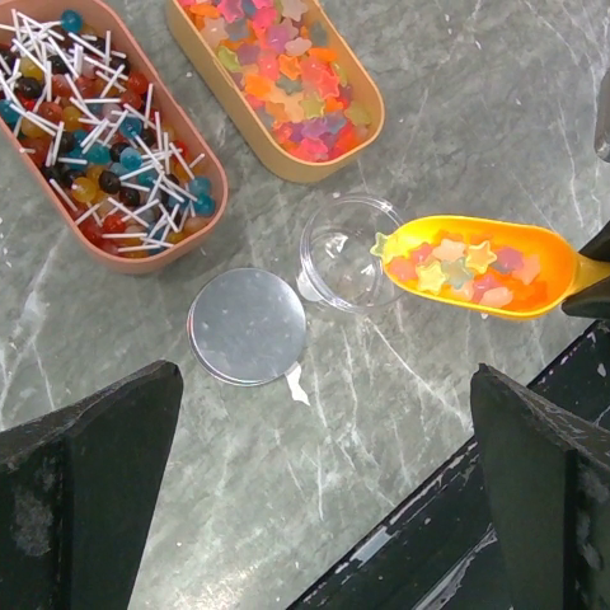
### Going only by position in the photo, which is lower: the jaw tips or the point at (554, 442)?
the point at (554, 442)

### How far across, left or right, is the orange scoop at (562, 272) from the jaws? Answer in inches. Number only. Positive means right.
5.3

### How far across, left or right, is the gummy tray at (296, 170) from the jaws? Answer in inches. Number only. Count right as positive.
-1.3

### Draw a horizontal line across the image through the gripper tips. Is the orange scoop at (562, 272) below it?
no

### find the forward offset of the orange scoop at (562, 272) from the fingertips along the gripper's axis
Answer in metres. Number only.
0.144

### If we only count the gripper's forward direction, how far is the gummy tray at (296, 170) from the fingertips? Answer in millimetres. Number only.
253

